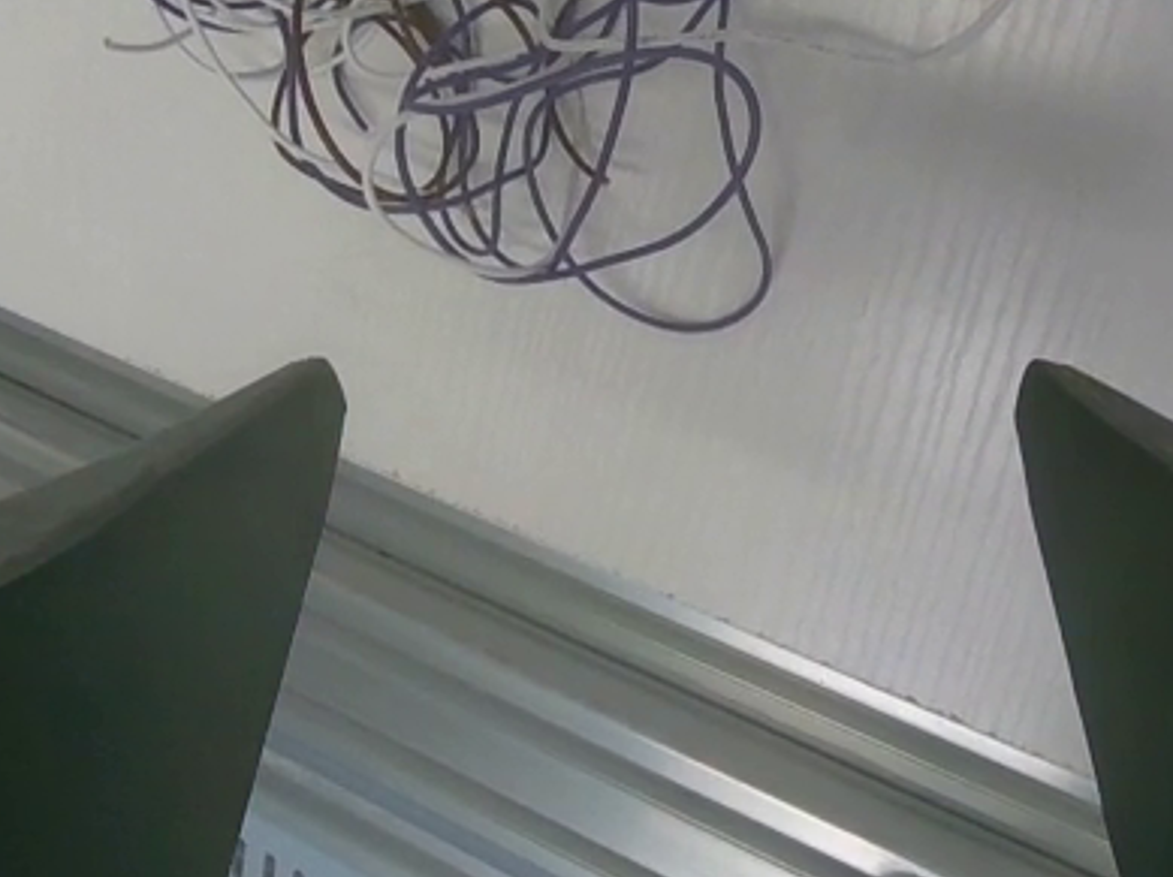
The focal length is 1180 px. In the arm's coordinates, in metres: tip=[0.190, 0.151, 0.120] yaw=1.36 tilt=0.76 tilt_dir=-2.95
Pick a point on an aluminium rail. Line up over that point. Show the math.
Aluminium rail: pixel (619, 736)
Spot straight below the gripper: (861, 252)
Offset right in the image ~ -0.062 m
Offset up in the image ~ -0.133 m
Image right, in the arm's axes = (cos(yaw), sin(yaw)) = (cos(1.36), sin(1.36)) = (0.209, 0.978)
Image up, in the arm's axes = (-sin(yaw), cos(yaw)) = (-0.978, 0.209)
Move = offset right * image right + offset up * image up = -0.062 * (0.209, 0.978) + (-0.133) * (-0.978, 0.209) = (0.117, -0.088) m
New position = tip + move = (0.190, 0.151) + (0.117, -0.088) = (0.307, 0.063) m
Length of the move = sqrt(0.117**2 + (-0.088)**2) = 0.146 m
Already lined up (within 0.02 m)? 0.146 >= 0.02, so no
